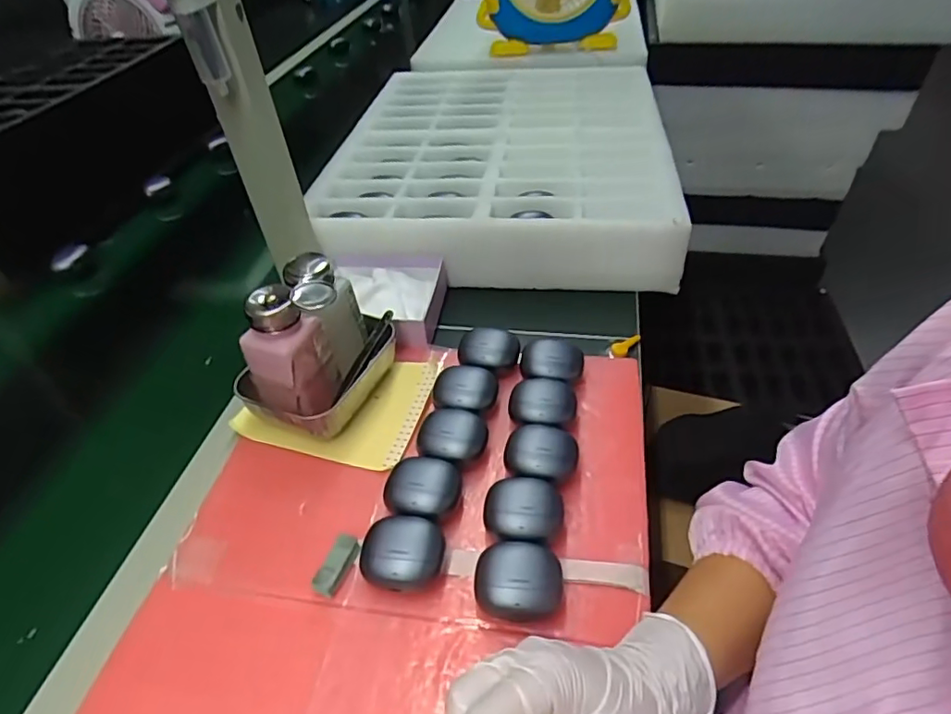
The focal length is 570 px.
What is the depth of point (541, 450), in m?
0.436
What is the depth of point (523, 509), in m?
0.402
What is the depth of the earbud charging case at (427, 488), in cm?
43.5
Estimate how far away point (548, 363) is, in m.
0.522
